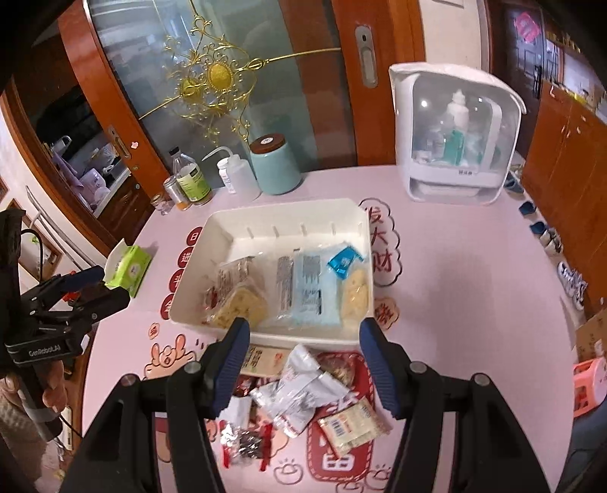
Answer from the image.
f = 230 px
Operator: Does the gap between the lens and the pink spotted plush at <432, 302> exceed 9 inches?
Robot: I'd need a view that shows the pink spotted plush, and this one doesn't.
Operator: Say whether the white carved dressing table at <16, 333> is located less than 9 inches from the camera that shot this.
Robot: No white carved dressing table in view, so I can't say.
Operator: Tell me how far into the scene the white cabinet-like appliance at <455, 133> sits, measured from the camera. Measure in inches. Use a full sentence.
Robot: The white cabinet-like appliance at <455, 133> is at a depth of 12.6 inches.
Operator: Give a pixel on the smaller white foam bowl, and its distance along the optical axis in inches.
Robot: I can't tell, because I don't see any smaller white foam bowl.
